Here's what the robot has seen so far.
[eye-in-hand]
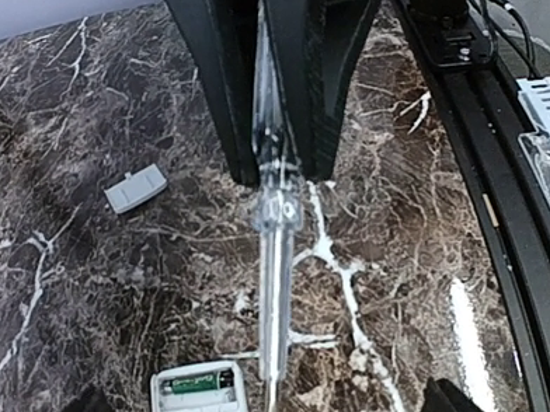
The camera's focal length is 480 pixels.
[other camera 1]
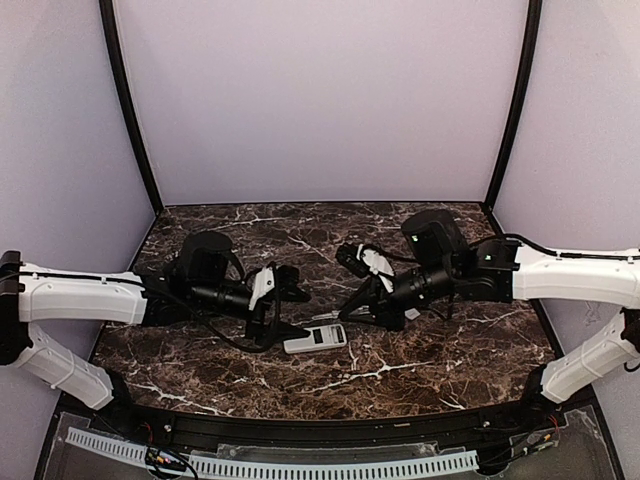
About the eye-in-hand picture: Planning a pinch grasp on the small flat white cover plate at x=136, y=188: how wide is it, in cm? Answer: Roughly 5.0 cm.
